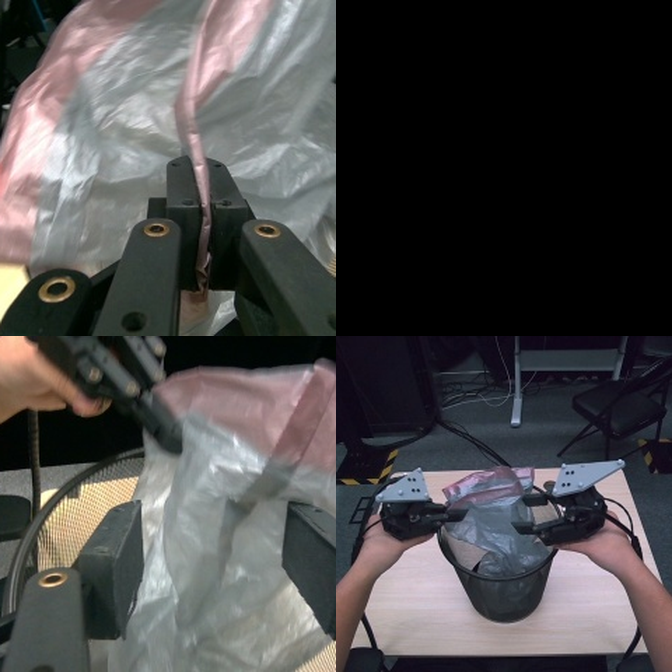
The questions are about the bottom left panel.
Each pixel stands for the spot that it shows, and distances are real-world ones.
Prompt: Between the point at (335, 531) and the point at (79, 501), what's the distance?
Response: about 55.7 cm

Prompt: From where the camera is, is the point at (140, 412) the more distant one compared to the point at (70, 584)?
Response: yes

Prompt: Estimate how far the point at (69, 554) lies from the point at (95, 604) in the physical scene.
Response: about 46.5 cm

Prompt: Is the separation between the point at (69, 554) and the camera under 100 cm?
Response: yes

